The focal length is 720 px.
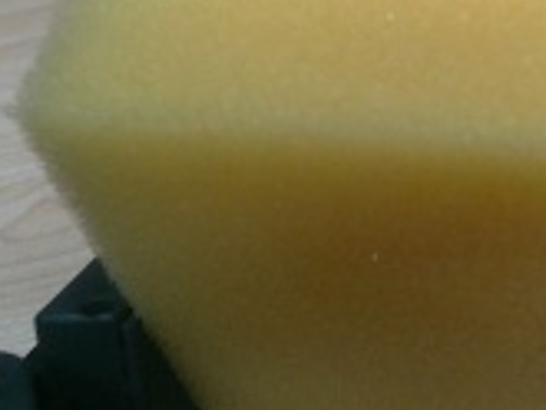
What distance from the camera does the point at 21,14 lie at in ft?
0.726

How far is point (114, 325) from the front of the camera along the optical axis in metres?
0.072

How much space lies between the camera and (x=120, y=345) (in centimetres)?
7.2

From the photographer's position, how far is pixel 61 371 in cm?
7.5

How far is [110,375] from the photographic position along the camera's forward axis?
0.074m
